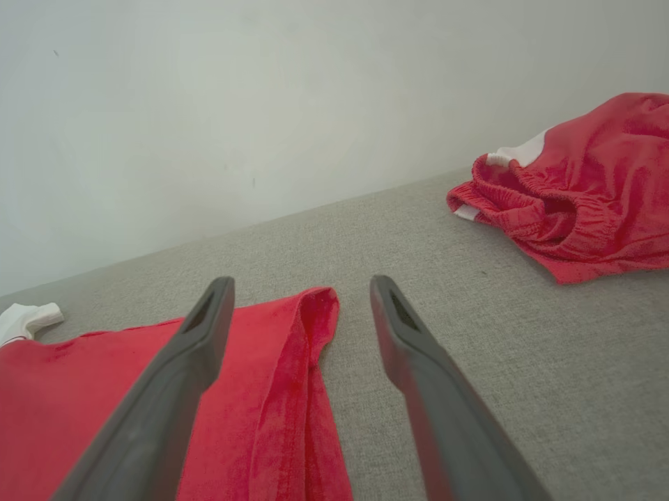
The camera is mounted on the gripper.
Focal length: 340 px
> At what distance from the camera does the spot at (111,378) appear? In metres, please. Format: JSON
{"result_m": 0.186}
> is the spot at (270,353) nearer to camera compared to the spot at (394,212)
Format: JSON
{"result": true}
> How far apart are the spot at (270,353) and the spot at (111,378) in real space, point to point? In metres, please. Format: JSON
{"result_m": 0.096}
> What is the distance between the spot at (538,360) and the spot at (355,73), measured point to point? In metres, please. Format: JSON
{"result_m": 0.384}
